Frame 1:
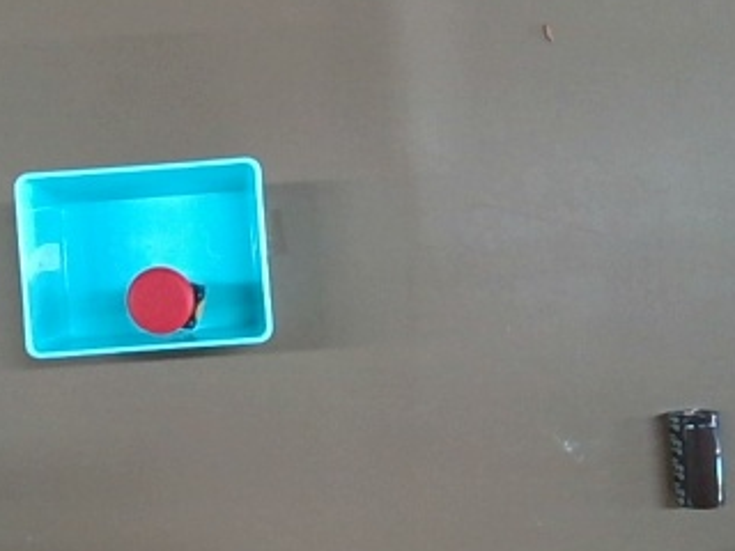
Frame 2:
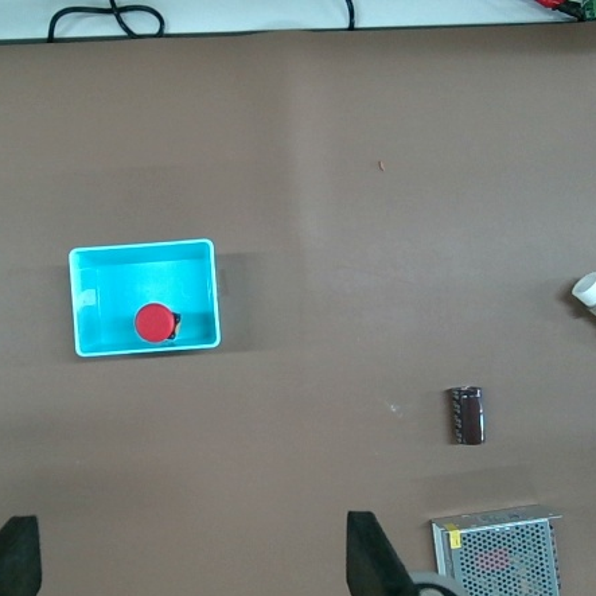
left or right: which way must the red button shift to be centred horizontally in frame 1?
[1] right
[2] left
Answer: [1]
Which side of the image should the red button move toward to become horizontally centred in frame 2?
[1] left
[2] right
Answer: [2]
